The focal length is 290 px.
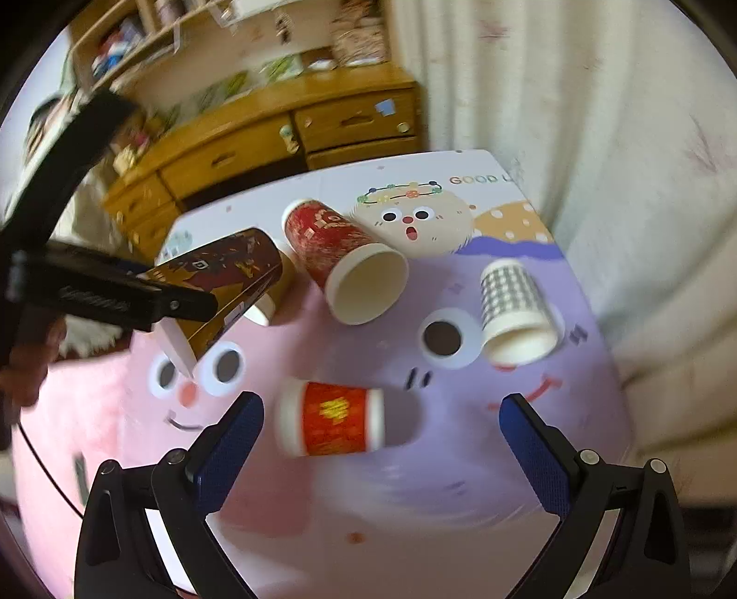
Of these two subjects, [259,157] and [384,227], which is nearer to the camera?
[384,227]

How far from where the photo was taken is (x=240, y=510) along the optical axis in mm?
226

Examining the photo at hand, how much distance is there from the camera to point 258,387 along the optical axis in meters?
0.30

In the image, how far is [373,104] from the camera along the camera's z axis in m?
0.70

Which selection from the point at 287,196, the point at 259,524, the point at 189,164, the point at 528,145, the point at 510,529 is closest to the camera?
the point at 510,529

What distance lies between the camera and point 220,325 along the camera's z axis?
0.20 meters

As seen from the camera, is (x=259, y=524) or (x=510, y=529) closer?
(x=510, y=529)

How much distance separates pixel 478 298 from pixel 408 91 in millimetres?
702

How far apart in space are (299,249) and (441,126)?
1.808 feet

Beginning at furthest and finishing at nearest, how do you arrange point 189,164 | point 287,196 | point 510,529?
point 189,164 → point 287,196 → point 510,529

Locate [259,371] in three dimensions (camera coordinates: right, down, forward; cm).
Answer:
(-13.0, 8.4, 31.4)

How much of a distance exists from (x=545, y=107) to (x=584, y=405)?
37.7cm

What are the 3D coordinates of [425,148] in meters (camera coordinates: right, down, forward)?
(0.178, -0.484, 0.811)

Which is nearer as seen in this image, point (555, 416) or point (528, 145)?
point (555, 416)

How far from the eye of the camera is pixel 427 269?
0.36 m

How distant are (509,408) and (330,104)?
0.86 meters

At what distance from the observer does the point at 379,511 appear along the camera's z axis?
217 millimetres

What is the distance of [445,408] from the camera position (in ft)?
0.87

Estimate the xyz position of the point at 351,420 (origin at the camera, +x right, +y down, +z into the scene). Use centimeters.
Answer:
(-1.4, 9.8, 21.8)

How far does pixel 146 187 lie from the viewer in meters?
0.74

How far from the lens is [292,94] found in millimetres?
733

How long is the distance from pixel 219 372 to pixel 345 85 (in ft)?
2.76

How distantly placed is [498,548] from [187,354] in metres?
0.33
